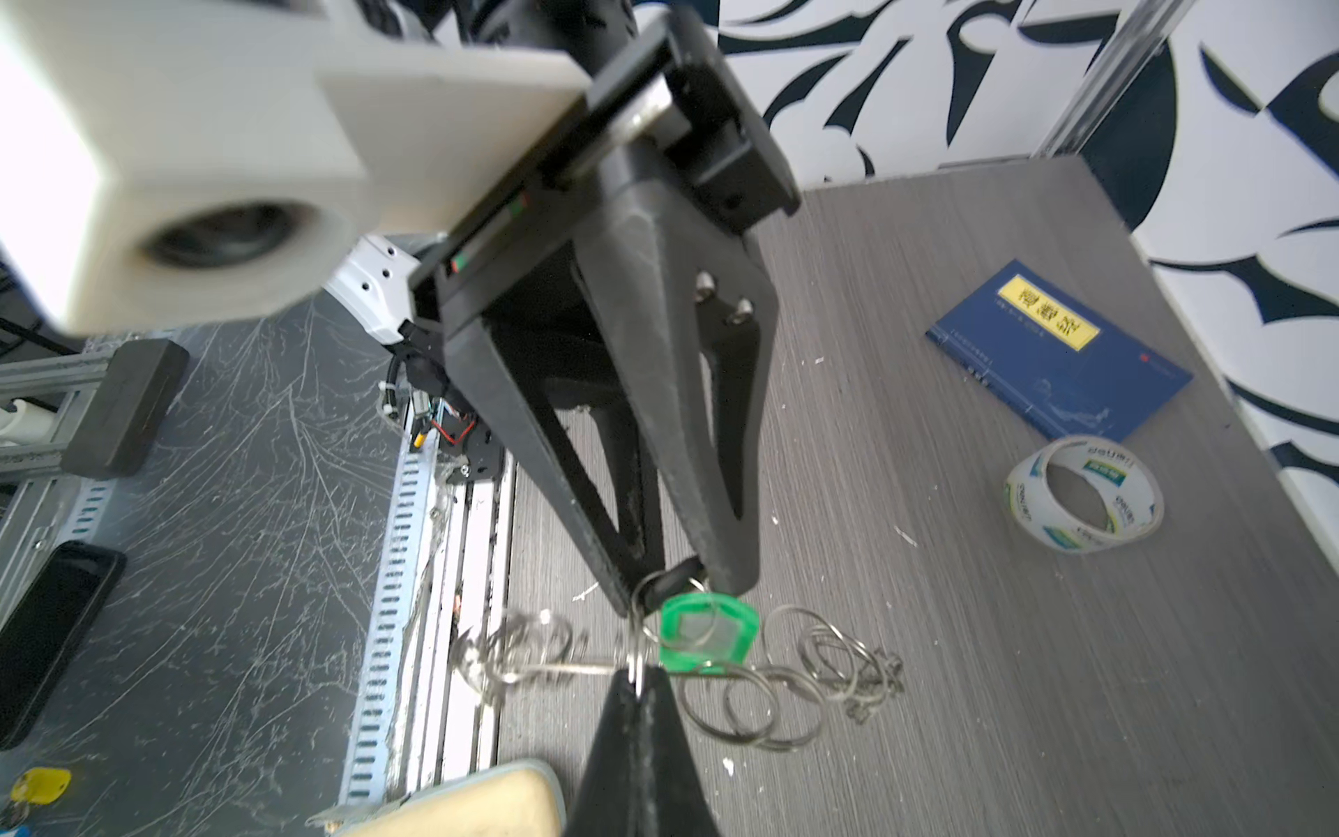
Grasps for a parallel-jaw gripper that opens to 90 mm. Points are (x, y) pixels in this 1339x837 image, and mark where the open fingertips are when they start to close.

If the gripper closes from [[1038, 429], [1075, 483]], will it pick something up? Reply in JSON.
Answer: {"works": true}

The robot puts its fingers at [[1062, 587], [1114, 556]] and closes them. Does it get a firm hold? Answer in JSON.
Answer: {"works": false, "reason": "finger_hits_object"}

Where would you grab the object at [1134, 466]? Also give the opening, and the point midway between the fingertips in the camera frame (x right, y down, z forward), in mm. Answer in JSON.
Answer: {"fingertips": [[1027, 442], [1053, 476]], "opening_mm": 34, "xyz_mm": [368, 30, 428]}

